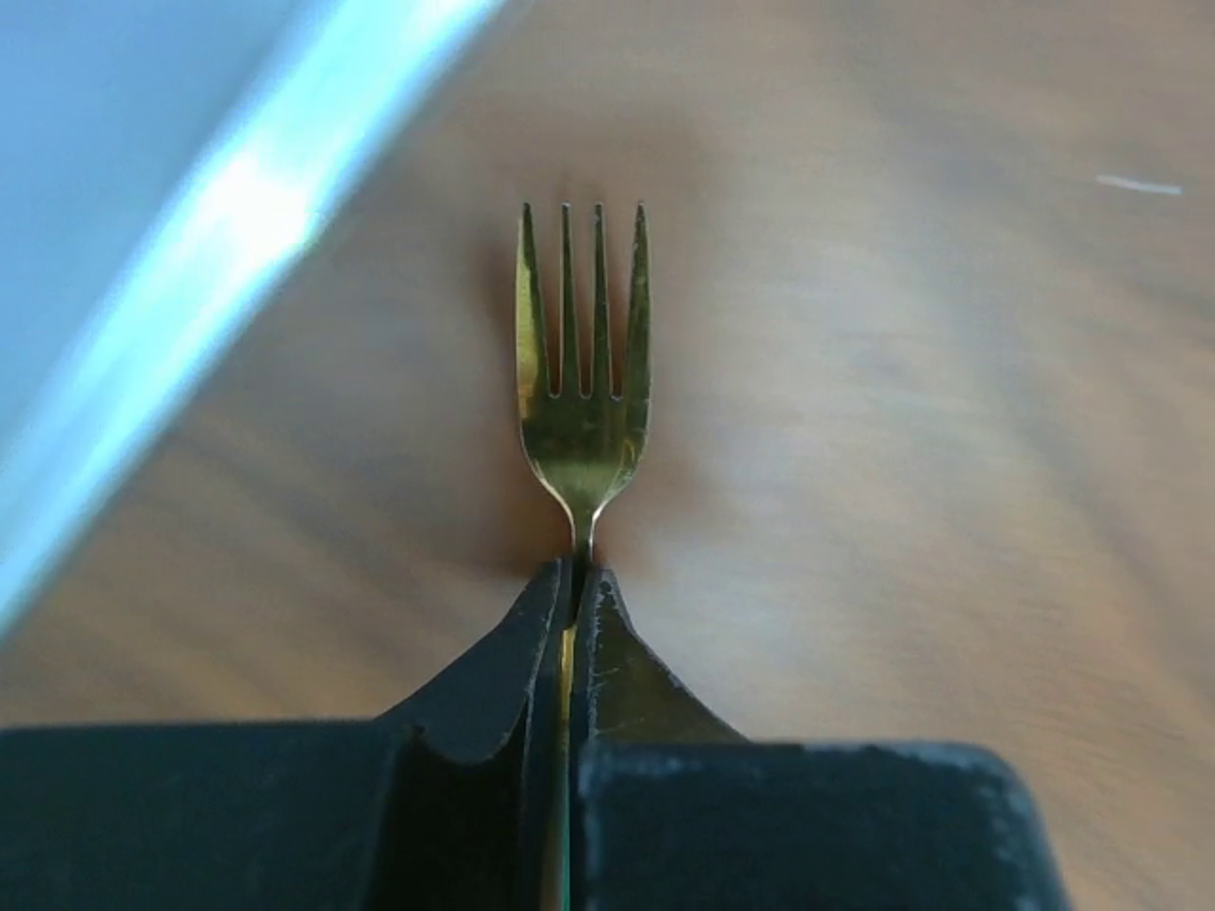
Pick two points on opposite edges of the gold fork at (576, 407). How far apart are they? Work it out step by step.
True size ≈ 2.4 cm
Edge pixels: (519, 407), (648, 407)
Size in pixels = 648 - 519 = 129 px
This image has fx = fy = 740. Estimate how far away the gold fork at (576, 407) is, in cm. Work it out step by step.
Depth = focal length * true size / size in pixels = 740 * 2.4 / 129 = 13.8 cm
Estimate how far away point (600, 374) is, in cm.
13.5
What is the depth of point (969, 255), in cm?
13.5
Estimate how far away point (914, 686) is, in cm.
16.9
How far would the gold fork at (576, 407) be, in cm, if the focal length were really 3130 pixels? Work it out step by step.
Depth = focal length * true size / size in pixels = 3130 * 2.4 / 129 = 58.2 cm
